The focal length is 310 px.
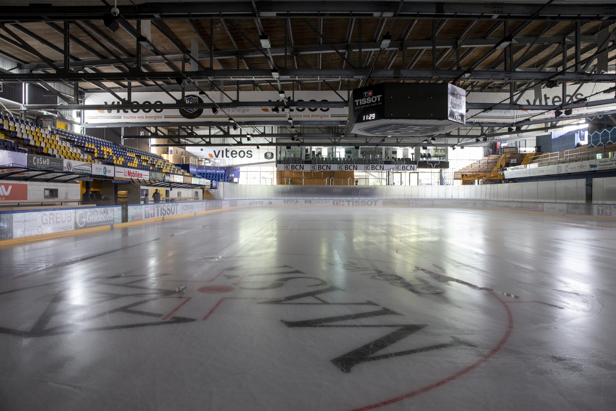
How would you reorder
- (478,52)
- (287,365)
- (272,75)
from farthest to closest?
(478,52) > (272,75) > (287,365)

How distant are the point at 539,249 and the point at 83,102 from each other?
1923 cm

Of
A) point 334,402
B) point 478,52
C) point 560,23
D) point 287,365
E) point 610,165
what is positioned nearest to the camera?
point 334,402

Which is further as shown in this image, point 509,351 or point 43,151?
point 43,151

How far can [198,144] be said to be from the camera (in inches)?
811

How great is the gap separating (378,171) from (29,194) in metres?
29.4

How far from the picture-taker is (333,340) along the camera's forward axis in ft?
9.45

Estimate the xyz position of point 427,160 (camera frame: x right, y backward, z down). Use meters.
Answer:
(12.13, -31.58, -4.53)

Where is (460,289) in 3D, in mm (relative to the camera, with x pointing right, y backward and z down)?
(2202, -4504, 1211)

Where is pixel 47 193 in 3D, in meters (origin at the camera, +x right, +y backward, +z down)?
(-12.34, -14.78, -0.57)

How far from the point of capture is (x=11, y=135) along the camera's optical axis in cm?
1442

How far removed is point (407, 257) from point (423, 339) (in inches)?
161

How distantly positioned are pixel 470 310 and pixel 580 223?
666 inches

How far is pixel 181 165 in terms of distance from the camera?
110 feet

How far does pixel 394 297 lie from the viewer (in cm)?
413

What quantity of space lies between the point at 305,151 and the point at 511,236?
2369 cm

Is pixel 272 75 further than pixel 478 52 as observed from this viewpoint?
No

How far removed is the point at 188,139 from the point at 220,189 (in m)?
9.01

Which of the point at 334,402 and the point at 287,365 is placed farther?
the point at 287,365

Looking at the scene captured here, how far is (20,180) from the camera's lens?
13.4 m

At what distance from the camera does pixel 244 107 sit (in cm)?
1497

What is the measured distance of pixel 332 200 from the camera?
3762cm

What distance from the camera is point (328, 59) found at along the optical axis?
50.2 feet
